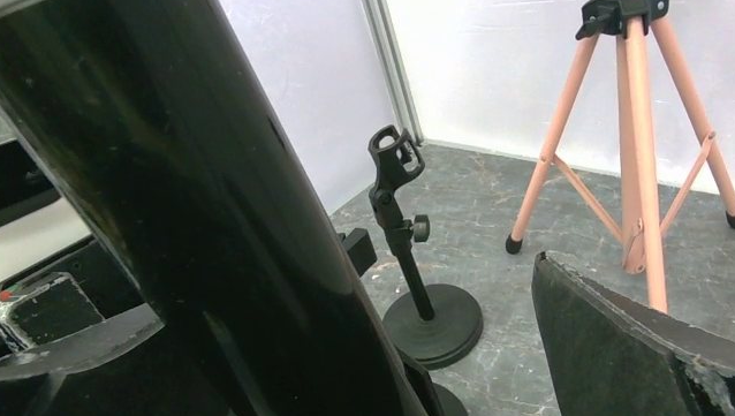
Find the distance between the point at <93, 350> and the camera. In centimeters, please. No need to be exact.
8 cm
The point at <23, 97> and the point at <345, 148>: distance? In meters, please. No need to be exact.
0.84 m
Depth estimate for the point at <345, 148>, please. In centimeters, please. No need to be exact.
91 cm
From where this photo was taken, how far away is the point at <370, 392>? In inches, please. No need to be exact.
4 in
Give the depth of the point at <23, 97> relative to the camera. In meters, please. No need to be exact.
0.07 m
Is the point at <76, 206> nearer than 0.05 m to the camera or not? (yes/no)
no
